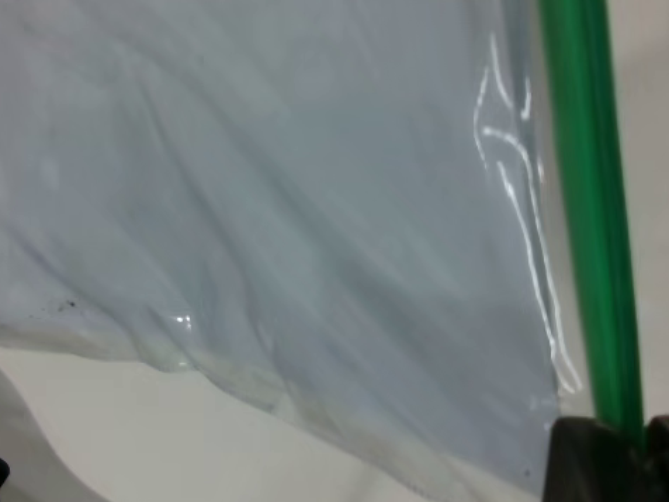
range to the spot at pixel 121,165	10 inches
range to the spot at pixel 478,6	9 inches
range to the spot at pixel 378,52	9 inches
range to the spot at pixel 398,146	9 inches
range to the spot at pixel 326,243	10 inches
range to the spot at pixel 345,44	9 inches
